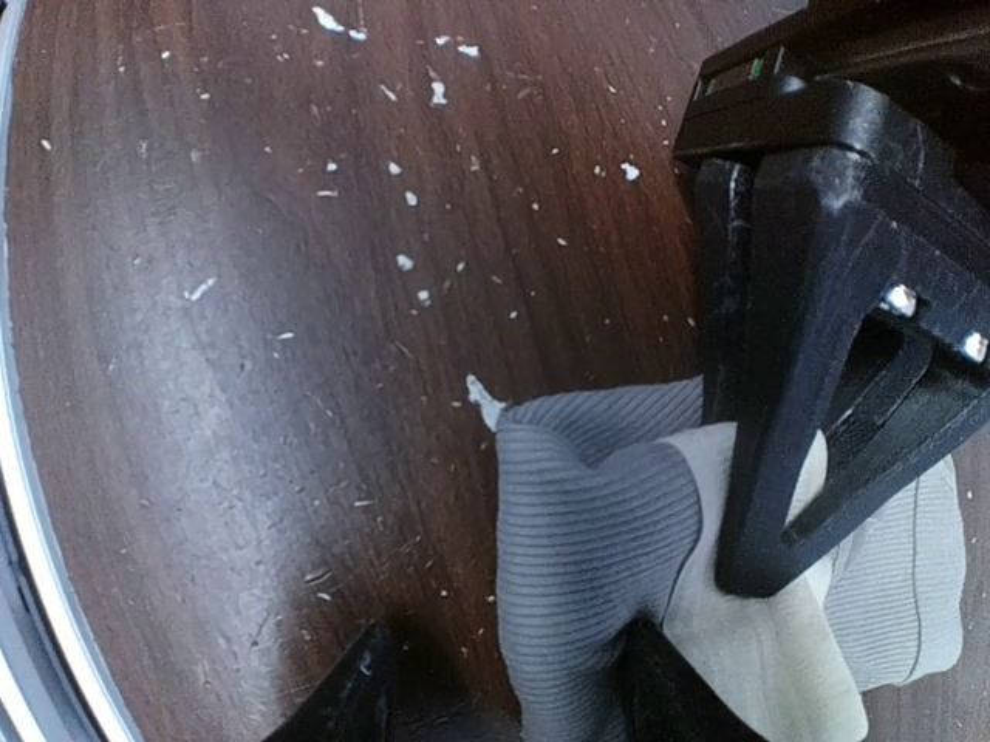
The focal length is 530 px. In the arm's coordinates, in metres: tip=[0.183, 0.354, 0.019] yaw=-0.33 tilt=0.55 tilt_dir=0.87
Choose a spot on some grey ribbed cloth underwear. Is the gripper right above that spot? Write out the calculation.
Grey ribbed cloth underwear: at (588, 541)
Going straight down, the gripper lands at: (510, 648)
Error right in the picture ≈ 0.009 m
Error up in the picture ≈ 0.025 m
Picture right, in the arm's axes = (cos(yaw), sin(yaw)) = (cos(-0.33), sin(-0.33)) = (0.946, -0.324)
Picture up, in the arm's axes = (-sin(yaw), cos(yaw)) = (0.324, 0.946)
Move = error right * picture right + error up * picture up = 0.009 * (0.946, -0.324) + 0.025 * (0.324, 0.946) = (0.017, 0.021) m
New position = tip + move = (0.183, 0.354) + (0.017, 0.021) = (0.200, 0.375) m
Distance to move = sqrt(0.017^2 + 0.021^2) = 0.027 m
Lined up (within 0.02 m)? 0.027 >= 0.02, so no
